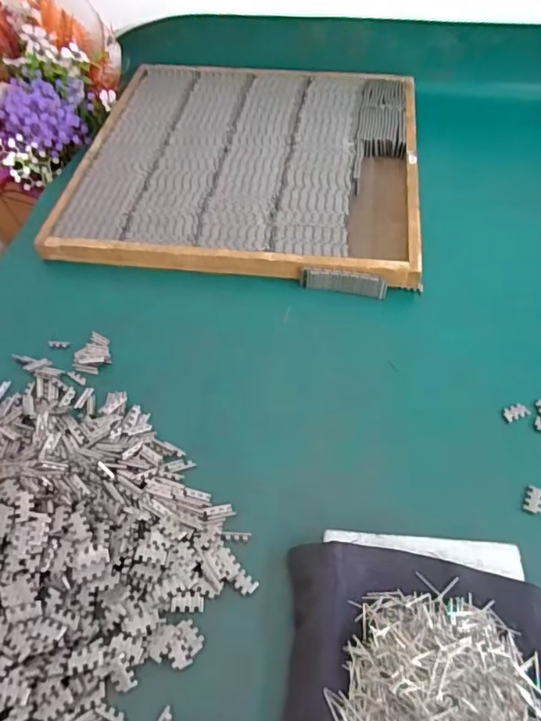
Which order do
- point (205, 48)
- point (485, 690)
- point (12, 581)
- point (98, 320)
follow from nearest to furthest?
point (485, 690), point (12, 581), point (98, 320), point (205, 48)

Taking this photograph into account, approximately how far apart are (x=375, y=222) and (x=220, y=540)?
390 mm

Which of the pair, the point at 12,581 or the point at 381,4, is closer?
the point at 12,581

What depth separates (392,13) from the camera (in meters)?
0.689

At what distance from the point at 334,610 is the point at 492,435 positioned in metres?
0.199

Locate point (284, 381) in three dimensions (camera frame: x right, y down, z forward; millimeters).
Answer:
(12, 19, 476)

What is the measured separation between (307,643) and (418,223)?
1.357ft

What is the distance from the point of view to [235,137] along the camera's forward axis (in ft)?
2.169

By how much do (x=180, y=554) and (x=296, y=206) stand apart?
37.8cm

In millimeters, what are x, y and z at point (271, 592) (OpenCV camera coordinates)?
(1, 162, 370)

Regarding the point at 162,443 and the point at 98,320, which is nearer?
the point at 162,443

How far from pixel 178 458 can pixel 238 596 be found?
11.7 centimetres

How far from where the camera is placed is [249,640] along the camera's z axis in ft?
1.154

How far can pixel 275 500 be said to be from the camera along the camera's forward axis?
16.26 inches

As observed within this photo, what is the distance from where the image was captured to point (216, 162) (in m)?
0.631

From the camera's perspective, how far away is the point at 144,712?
327 mm

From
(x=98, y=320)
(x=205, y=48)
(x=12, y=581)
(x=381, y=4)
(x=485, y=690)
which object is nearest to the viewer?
(x=485, y=690)

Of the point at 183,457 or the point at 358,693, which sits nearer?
the point at 358,693

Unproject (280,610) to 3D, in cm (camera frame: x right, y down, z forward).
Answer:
(0.7, 17.2, 36.4)

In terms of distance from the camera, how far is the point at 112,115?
2.285ft

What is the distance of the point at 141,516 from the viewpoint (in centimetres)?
39.5

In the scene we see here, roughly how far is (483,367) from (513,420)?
59 mm

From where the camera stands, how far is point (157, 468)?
42.2cm
